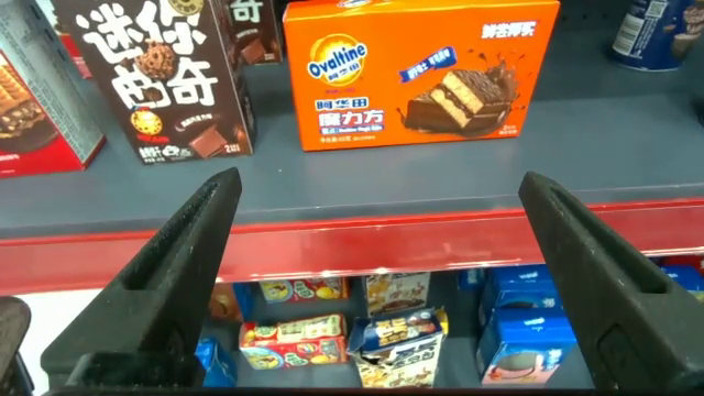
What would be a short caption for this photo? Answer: Gripper facing shelves of packaged snacks
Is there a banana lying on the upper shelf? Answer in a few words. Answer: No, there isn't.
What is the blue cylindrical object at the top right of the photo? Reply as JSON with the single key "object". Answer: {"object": "can"}
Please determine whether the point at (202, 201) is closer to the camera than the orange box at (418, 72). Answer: Yes
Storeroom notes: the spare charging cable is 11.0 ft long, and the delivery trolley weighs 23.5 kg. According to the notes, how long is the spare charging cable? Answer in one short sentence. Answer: The spare charging cable is 11.0 ft long.
